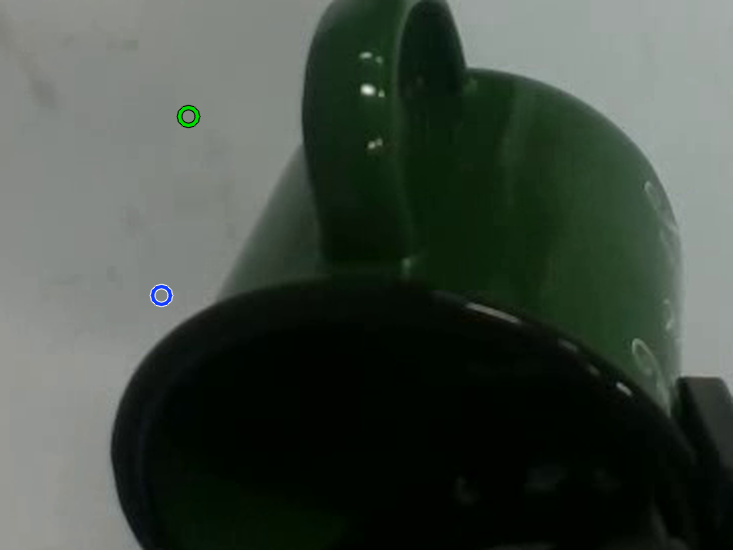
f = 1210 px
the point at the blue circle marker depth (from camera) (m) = 0.309
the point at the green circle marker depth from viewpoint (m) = 0.305
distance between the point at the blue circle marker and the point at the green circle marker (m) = 0.045
